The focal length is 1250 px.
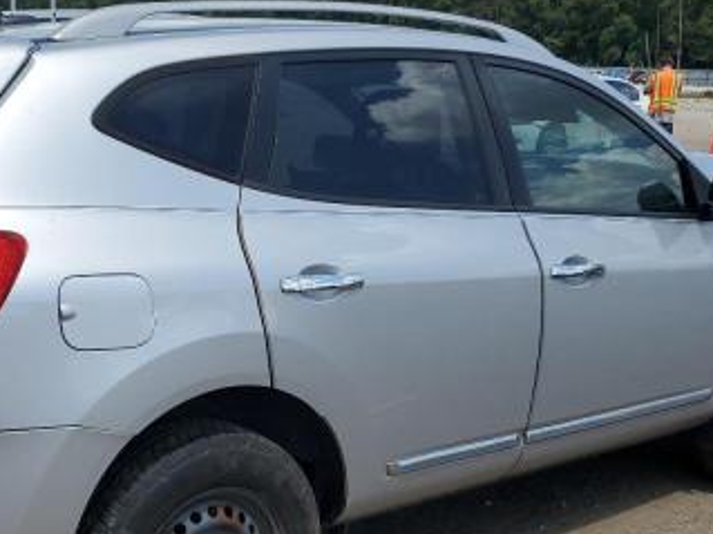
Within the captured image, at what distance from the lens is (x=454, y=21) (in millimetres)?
4400

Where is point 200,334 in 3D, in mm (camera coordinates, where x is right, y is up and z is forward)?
(-392, -168, 3127)

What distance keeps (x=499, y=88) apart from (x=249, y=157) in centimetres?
115

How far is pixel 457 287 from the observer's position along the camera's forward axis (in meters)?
3.81

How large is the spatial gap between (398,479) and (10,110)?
160 centimetres

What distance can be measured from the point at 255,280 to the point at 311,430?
538mm

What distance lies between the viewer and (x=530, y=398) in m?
4.13

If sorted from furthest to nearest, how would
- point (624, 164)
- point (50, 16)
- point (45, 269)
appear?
point (624, 164)
point (50, 16)
point (45, 269)

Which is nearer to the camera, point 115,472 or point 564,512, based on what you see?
point 115,472

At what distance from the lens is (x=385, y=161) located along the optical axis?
3.82 m

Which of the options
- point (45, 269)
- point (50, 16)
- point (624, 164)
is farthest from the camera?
point (624, 164)

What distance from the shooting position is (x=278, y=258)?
3361 millimetres

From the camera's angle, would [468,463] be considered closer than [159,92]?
No

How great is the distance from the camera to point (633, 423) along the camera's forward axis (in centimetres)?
461

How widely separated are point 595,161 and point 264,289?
171cm

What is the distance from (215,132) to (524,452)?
156 centimetres

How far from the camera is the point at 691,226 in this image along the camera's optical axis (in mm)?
4783

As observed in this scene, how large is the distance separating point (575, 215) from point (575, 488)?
1.49 meters

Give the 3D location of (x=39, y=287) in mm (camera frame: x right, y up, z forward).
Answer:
(-734, -46, 2872)

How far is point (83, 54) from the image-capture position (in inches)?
128

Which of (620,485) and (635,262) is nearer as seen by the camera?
(635,262)

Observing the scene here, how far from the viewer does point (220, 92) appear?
348cm

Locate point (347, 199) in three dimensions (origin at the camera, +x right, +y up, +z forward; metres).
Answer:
(-0.03, 0.19, 3.64)
